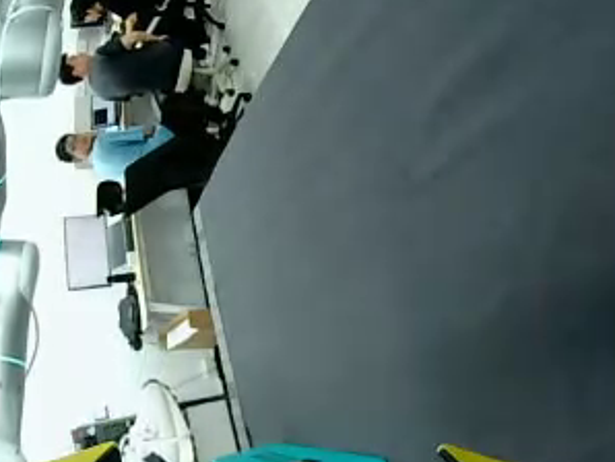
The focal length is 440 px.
What's the camera depth reading for the spot at column 93, row 250?
Answer: Around 3.10 m.
What's the camera depth reading for the spot at column 184, row 211?
Answer: Around 3.86 m.
What's the camera depth reading for the spot at column 230, row 71?
Answer: Around 3.03 m.
What's the camera depth reading for the spot at column 197, row 262?
Answer: Around 3.72 m.
What's the camera depth reading for the spot at column 364, row 71?
Answer: Around 0.54 m.
What's the camera depth reading for the spot at column 554, row 382?
Answer: Around 0.32 m.
